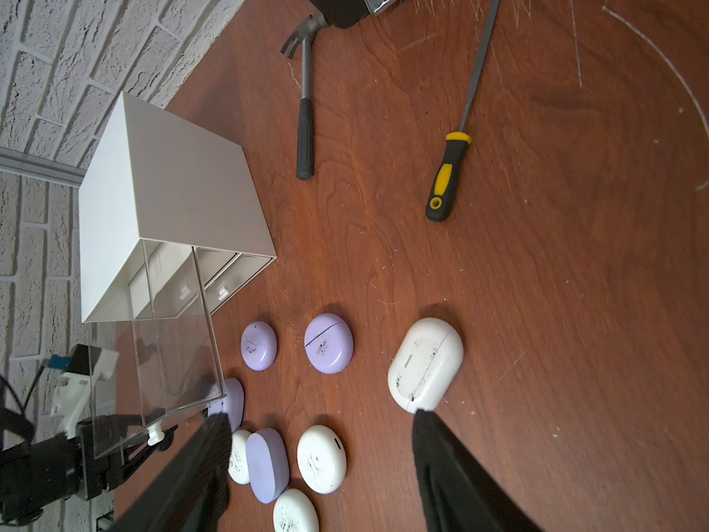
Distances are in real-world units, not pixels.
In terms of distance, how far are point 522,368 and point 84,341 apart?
830 millimetres

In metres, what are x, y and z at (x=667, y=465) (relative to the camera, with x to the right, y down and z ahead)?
(0.155, 0.093, 0.169)

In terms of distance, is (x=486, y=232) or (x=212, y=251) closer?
(x=486, y=232)

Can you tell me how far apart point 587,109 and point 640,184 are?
0.166 feet

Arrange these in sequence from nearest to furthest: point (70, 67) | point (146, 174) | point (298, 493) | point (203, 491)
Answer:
point (203, 491), point (146, 174), point (298, 493), point (70, 67)

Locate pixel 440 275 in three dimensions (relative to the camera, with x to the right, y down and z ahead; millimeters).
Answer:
(63, 7, 234)

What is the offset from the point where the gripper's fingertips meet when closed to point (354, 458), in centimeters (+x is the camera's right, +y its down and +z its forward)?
(0.9, 10.5, 16.5)

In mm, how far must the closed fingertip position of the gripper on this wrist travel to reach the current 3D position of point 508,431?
160

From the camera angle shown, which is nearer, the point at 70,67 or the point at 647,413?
the point at 647,413

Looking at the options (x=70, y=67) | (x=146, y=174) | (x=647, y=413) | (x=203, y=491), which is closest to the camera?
(x=203, y=491)

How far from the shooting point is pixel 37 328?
55.6cm

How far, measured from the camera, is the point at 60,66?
458 millimetres

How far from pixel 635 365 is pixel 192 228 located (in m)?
0.321

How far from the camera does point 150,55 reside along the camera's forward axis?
0.484 m

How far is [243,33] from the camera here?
1.335 ft

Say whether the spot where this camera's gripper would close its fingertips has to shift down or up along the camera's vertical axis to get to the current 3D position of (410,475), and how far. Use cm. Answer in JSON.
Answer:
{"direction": "down", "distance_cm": 9.9}

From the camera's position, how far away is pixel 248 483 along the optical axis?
0.330 metres

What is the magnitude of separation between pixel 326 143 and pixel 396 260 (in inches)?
5.53

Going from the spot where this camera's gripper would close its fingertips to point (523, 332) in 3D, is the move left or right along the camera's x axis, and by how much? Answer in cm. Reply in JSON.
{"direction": "right", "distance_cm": 11.6}

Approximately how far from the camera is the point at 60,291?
1.963ft

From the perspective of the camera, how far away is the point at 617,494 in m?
0.177

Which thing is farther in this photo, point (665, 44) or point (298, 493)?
point (298, 493)

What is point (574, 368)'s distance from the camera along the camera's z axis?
0.190 m

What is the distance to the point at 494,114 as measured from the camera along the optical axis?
8.76 inches

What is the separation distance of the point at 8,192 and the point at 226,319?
64.4 centimetres

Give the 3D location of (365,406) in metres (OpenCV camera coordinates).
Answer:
(0.008, 0.112, 0.260)

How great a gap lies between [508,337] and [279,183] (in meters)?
0.265
